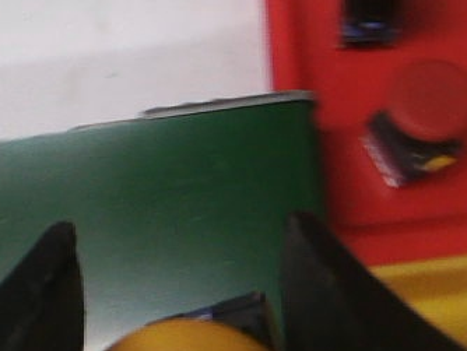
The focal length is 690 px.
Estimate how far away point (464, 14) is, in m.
0.388
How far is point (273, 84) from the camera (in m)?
0.359
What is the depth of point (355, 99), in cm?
37.5
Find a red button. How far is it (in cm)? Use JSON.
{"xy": [435, 97], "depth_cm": 29.4}
